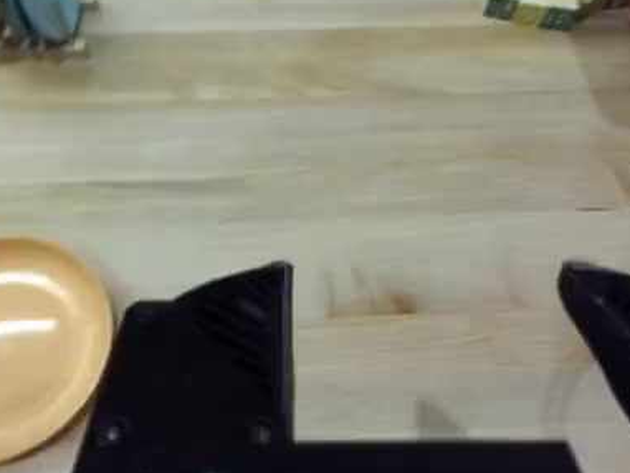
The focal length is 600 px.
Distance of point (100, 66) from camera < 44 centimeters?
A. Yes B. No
B.
